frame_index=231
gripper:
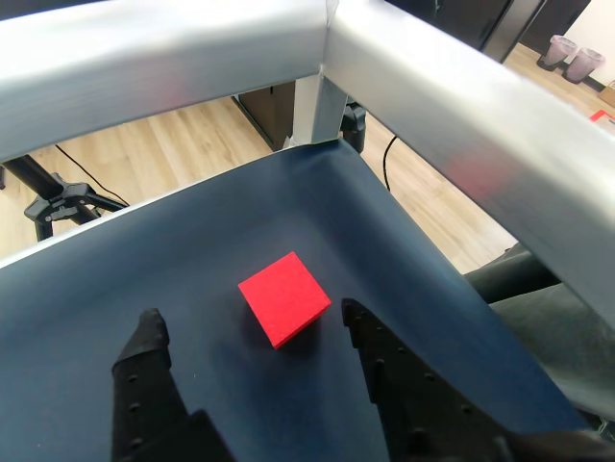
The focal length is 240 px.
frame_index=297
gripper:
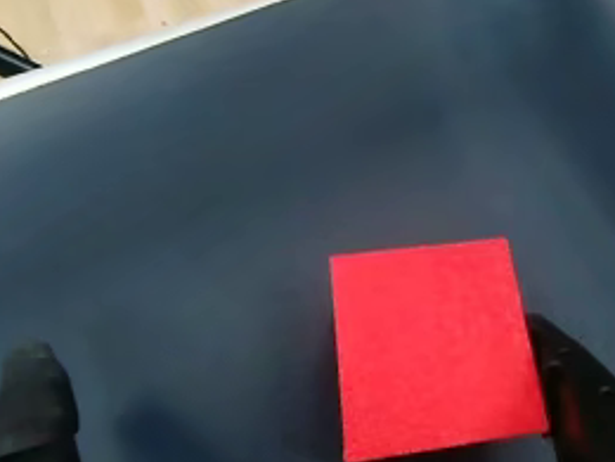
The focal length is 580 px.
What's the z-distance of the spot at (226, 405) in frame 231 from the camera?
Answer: 13.5 centimetres
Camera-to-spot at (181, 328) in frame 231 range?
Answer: 15.4 centimetres
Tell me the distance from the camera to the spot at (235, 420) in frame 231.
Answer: 13.2 centimetres
